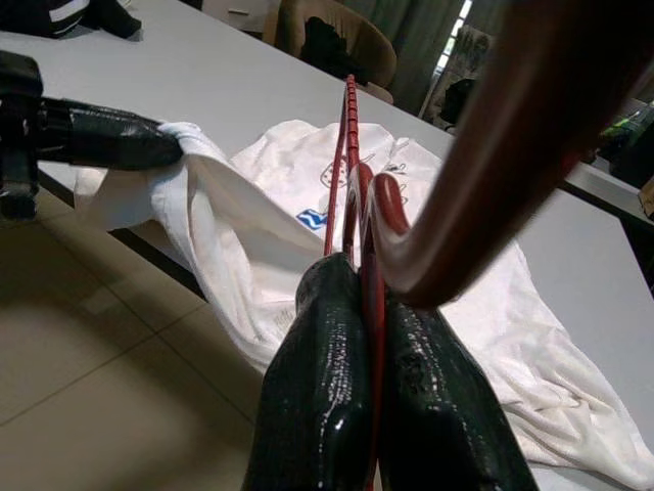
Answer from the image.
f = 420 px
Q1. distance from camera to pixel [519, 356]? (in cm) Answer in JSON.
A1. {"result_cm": 34.5}

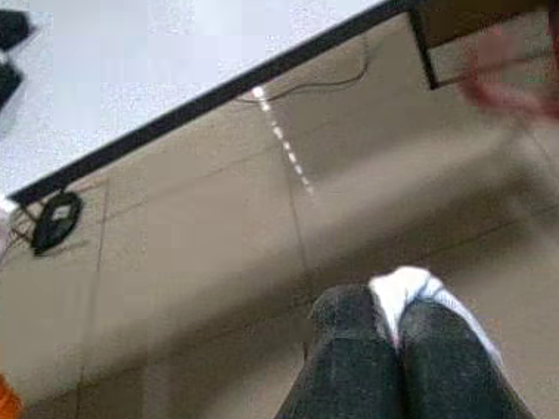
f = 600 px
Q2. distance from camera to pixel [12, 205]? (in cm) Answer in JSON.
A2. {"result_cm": 47.1}

